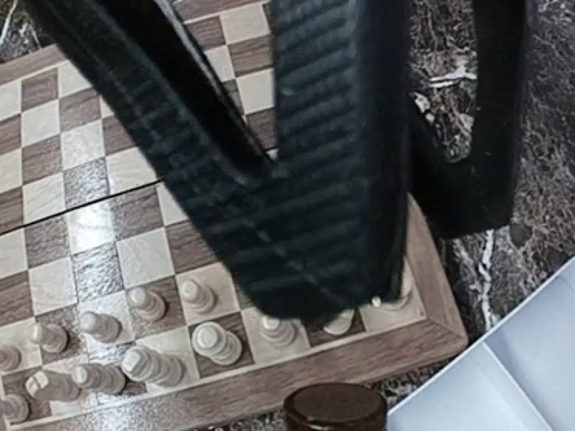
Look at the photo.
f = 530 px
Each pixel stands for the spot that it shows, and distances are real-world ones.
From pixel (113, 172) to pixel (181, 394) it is 14.0 centimetres.
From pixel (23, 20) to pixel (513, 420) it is 48.5 centimetres.
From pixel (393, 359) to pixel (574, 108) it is 22.9 centimetres.
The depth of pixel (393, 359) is 26.7 centimetres.
